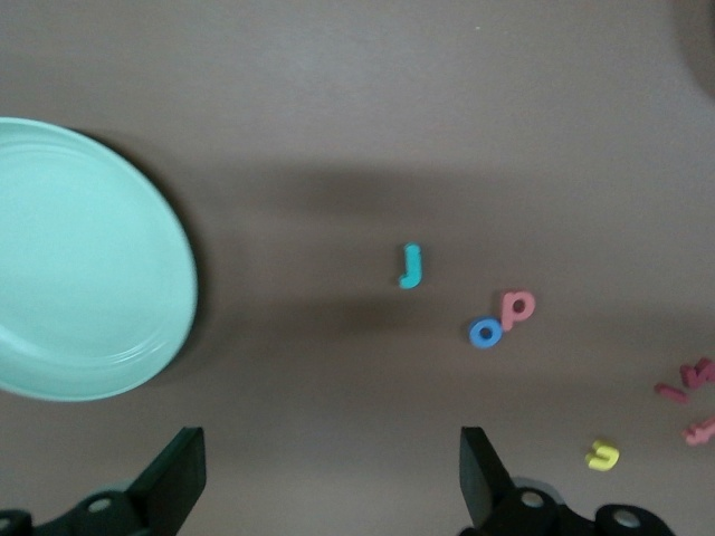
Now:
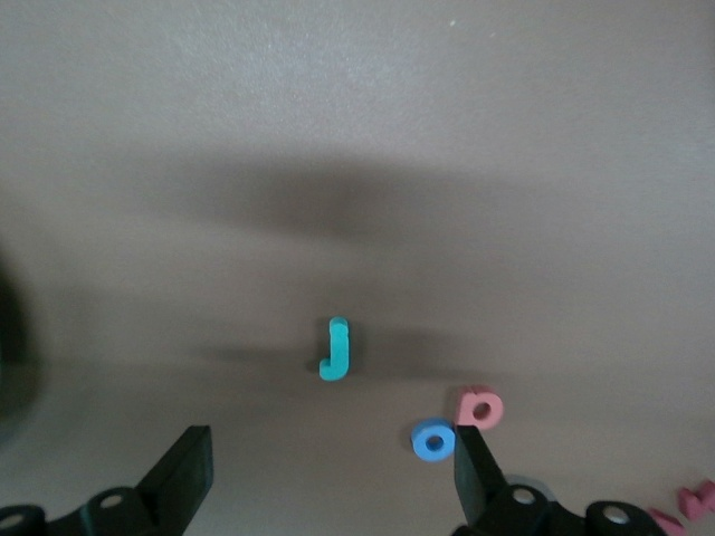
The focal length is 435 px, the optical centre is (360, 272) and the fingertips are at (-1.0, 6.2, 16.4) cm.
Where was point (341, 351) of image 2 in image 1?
[414, 268]
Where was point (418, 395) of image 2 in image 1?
[471, 297]
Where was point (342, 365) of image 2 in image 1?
[416, 278]
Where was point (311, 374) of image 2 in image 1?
[393, 286]
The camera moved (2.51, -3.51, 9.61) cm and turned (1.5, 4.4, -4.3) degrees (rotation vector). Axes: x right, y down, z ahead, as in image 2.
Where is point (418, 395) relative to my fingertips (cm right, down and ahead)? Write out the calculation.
Same point in image 1: (471, 297)
Lens distortion: small
Corrected for the turn = (471, 297) rotated by (-1.5, -4.4, 4.3) degrees = (434, 315)
Disparity in y = 315 - 395 = -80 px
Pixels from centre = 315 - 272 = 43 px
Depth = (focal length × move down - pixels from centre × move ahead) / disparity = (435 × (-3.51) - 43 × 9.61) / (-80) = (-1526.85 - 413.23) / (-80) = -1940.08 / (-80) = 24.3 cm
Right of the camera = (x - centre x) × depth / focal length = (418 - 360) × 24.3 / 435 = 3.2 cm
Down from the camera = (y - centre y) × depth / focal length = (395 - 272) × 24.3 / 435 = 6.9 cm
Offset = (right, down, depth) - fingertips = (3.2, 6.9, 24.3) - (-1.0, 6.2, 16.4) = (4.2, 0.7, 7.9) cm
Between the fingers? no
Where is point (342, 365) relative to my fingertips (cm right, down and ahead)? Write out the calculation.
Same point in image 1: (416, 278)
Lens distortion: small
Corrected for the turn = (416, 278) rotated by (-1.5, -4.4, 4.3) degrees = (381, 292)
Disparity in y = 292 - 365 = -73 px
Pixels from centre = 292 - 272 = 20 px
Depth = (focal length × move down - pixels from centre × move ahead) / disparity = (435 × (-3.51) - 20 × 9.61) / (-73) = (-1526.85 - 192.2) / (-73) = -1719.05 / (-73) = 23.5 cm
Right of the camera = (x - centre x) × depth / focal length = (342 - 360) × 23.5 / 435 = -1.0 cm
Down from the camera = (y - centre y) × depth / focal length = (365 - 272) × 23.5 / 435 = 5.0 cm
Offset = (right, down, depth) - fingertips = (-1.0, 5.0, 23.5) - (-1.0, 6.2, 16.4) = (0.0, -1.2, 7.1) cm
Between the fingers? no
